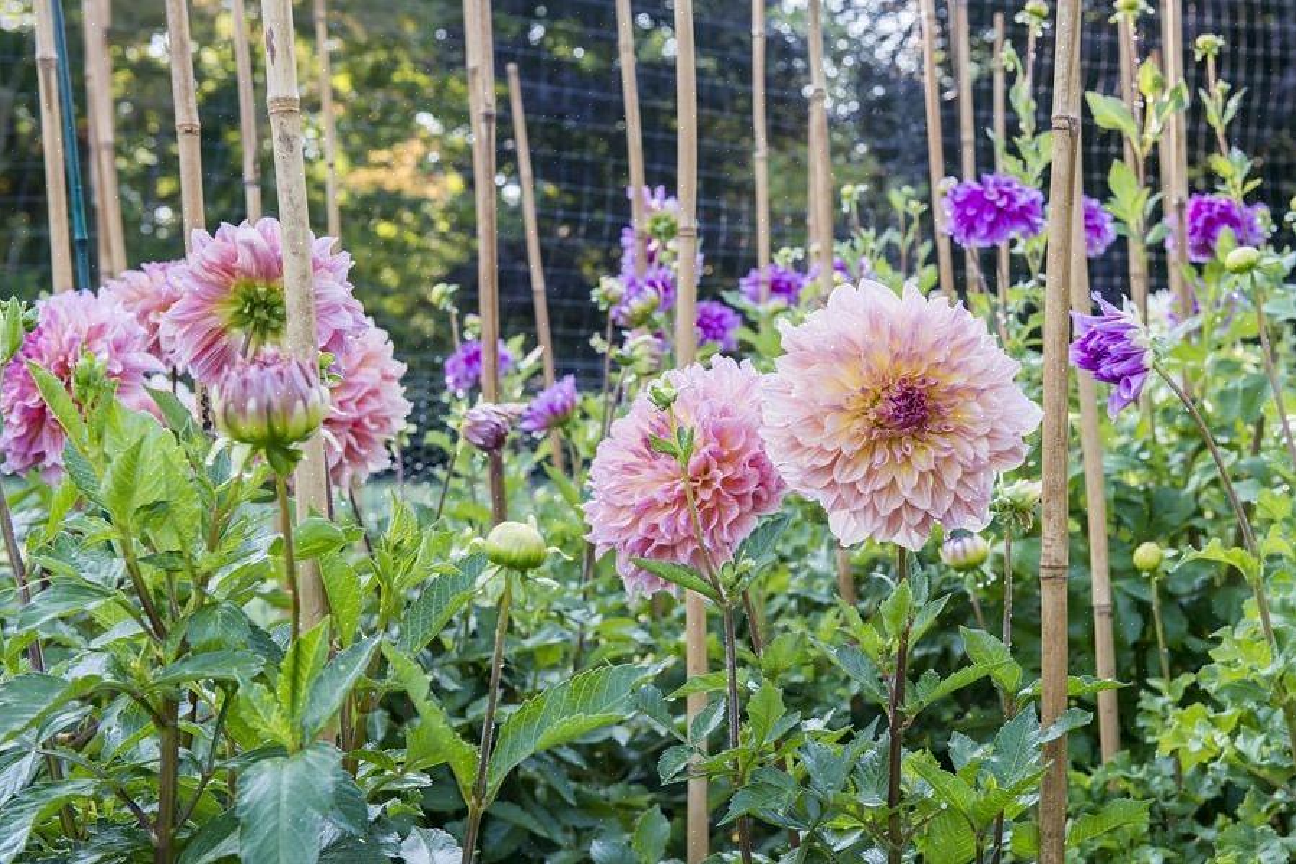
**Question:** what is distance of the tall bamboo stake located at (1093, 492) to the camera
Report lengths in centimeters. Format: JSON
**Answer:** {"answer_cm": 173.3}

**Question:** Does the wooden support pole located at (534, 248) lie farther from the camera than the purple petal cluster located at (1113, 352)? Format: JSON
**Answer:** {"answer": true}

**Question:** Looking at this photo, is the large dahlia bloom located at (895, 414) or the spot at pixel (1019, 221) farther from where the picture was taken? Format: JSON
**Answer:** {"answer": "spot at pixel (1019, 221)"}

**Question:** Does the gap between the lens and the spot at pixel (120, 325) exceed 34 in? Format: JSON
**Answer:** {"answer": true}

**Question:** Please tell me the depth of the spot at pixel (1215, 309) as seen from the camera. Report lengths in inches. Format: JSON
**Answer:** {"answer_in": 93.5}

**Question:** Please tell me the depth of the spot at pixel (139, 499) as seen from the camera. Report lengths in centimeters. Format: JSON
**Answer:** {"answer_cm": 130.4}

